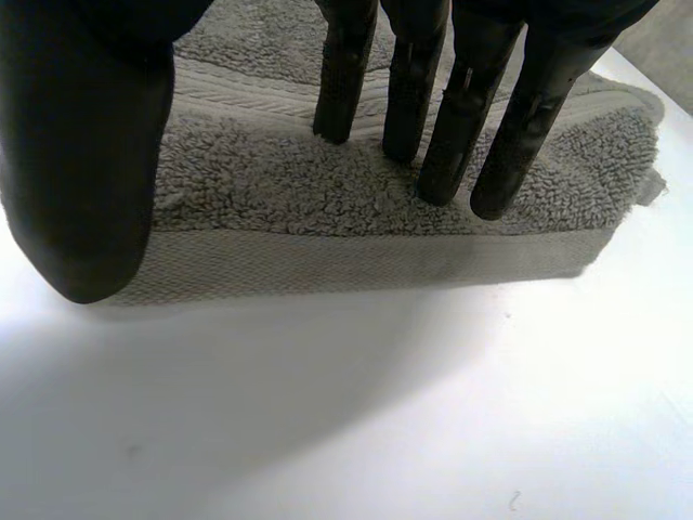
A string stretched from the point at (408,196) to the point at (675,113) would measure 58.1 cm.
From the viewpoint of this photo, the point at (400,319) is 13.7 cm away.
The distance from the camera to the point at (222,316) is 11.9 cm.
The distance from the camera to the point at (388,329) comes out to 13.3 cm.
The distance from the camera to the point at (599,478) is 13.2 cm.
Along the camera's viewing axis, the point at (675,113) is 53.9 cm out.
